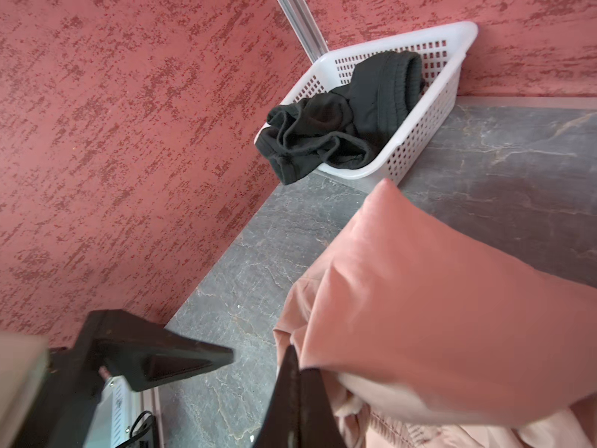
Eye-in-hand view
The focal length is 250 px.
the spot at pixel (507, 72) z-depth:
364 millimeters.
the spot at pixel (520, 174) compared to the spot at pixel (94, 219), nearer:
The spot at pixel (520, 174).
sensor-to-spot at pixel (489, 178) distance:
326 millimeters.
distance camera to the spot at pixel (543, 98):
335 millimeters.
